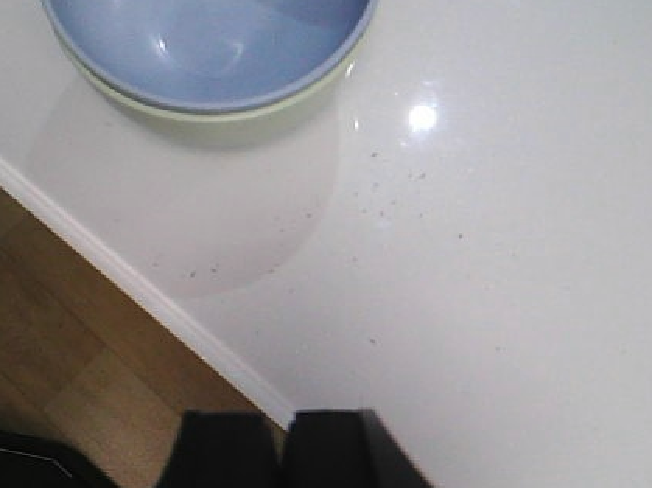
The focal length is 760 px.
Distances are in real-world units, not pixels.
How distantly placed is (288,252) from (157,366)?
3.008ft

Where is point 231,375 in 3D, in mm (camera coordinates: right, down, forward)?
(-39, 54, 313)

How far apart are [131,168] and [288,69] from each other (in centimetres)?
8.5

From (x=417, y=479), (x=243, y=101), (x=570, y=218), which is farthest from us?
(x=570, y=218)

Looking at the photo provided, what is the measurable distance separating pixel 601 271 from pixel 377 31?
157 mm

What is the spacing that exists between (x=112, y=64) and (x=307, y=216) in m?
0.108

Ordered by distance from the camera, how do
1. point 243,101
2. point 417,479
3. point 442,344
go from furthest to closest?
point 442,344, point 243,101, point 417,479

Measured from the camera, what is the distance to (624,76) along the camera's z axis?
386 mm

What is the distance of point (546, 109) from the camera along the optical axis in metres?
0.375

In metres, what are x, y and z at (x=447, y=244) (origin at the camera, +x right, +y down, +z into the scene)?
(0.053, 0.000, 0.343)

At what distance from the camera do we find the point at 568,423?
31.4cm

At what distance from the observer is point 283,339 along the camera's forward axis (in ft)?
1.051

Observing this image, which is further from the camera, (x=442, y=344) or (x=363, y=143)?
(x=363, y=143)

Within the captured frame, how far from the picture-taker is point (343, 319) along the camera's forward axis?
32.6 centimetres

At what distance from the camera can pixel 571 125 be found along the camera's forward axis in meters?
0.372

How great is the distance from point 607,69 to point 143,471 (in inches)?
37.57

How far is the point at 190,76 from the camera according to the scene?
352 millimetres

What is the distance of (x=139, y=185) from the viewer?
0.345m

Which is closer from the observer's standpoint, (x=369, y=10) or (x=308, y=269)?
(x=369, y=10)

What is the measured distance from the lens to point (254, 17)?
1.192 feet

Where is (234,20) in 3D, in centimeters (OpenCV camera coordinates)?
(-4.4, -10.6, 36.4)

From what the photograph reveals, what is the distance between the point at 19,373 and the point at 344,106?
0.990 metres

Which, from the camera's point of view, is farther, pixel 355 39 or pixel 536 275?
pixel 536 275
